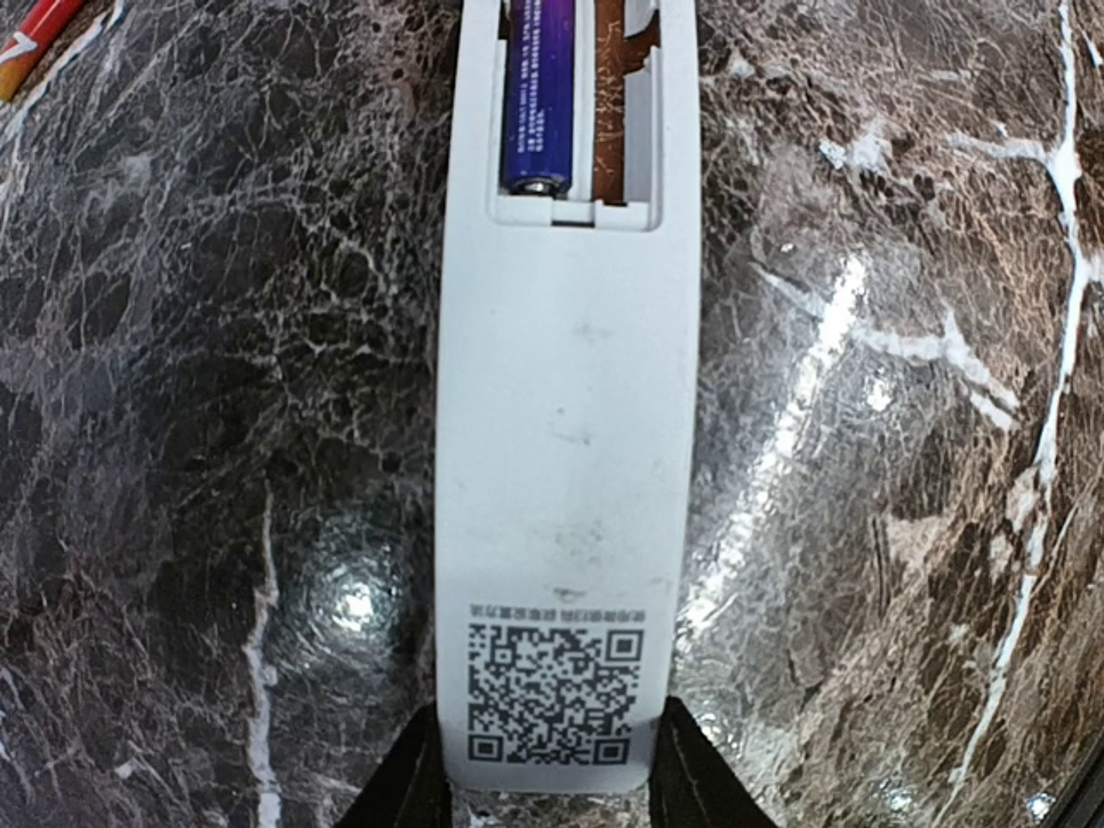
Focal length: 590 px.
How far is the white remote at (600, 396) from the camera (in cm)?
7.9
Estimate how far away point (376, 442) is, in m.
0.10
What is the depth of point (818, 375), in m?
0.10
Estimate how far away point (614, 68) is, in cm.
8.1
